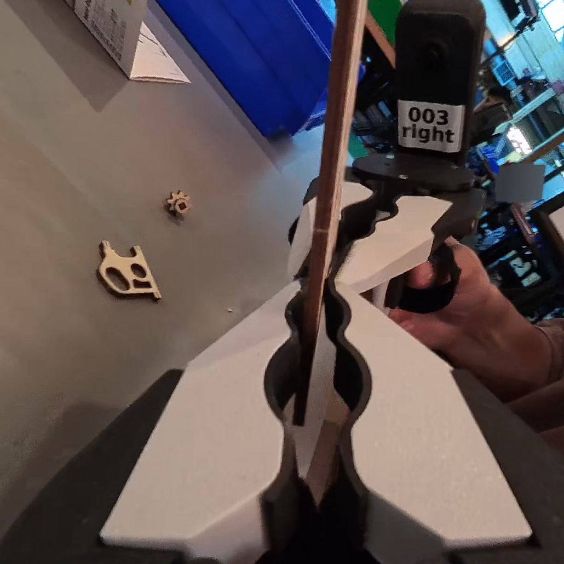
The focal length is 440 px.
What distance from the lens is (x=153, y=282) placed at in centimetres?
24.5

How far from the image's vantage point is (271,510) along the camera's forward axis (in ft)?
0.22

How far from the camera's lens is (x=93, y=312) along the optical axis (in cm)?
21.1

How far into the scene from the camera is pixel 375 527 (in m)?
0.07

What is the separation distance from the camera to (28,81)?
0.896 ft

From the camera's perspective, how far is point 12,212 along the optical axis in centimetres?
21.3

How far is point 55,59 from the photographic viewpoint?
302 mm

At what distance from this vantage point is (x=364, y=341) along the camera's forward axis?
10.3 cm

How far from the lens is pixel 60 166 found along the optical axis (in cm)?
25.1
